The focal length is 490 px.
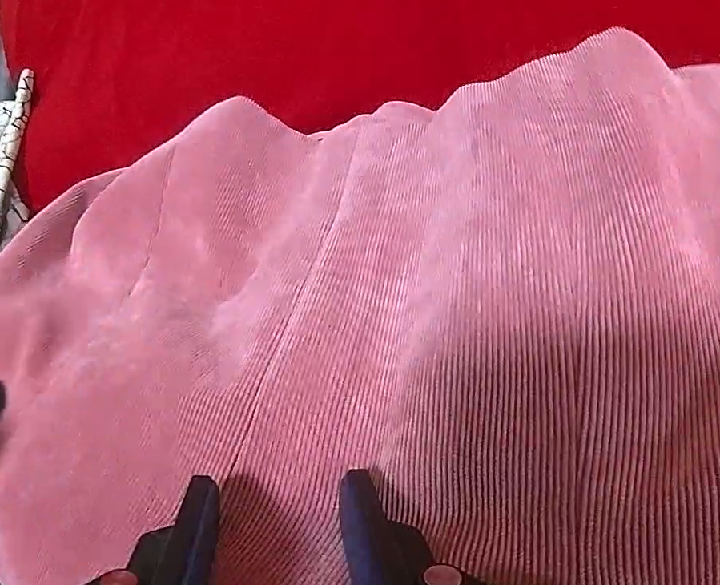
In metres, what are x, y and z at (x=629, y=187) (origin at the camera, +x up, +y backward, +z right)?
(0.033, -0.127, 0.079)

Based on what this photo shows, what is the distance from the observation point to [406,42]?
0.306m

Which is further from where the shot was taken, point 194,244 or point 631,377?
point 194,244

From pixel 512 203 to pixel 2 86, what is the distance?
1031 mm

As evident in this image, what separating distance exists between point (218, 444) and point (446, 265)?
3.32 inches

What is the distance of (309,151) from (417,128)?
0.055 m

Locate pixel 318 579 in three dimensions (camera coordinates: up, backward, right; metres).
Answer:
(-0.064, -0.097, -0.007)

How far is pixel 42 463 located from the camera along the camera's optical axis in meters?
0.131

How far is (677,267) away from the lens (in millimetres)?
105

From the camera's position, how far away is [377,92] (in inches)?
12.67

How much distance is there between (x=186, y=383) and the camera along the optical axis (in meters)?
0.146

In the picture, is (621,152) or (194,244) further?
(194,244)

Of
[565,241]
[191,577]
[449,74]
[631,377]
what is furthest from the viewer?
[449,74]

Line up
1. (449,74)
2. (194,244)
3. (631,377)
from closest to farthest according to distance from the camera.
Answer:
(631,377), (194,244), (449,74)

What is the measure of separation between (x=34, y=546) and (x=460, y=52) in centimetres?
33.9

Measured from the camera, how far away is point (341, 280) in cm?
16.6

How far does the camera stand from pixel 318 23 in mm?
329

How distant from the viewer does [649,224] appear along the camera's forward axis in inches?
4.57

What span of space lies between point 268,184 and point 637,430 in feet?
0.595

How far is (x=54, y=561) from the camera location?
10.7 cm

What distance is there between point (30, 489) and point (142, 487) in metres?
0.047

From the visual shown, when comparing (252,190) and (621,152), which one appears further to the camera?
(252,190)

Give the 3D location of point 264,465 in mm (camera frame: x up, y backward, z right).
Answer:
(-45, -121, -24)
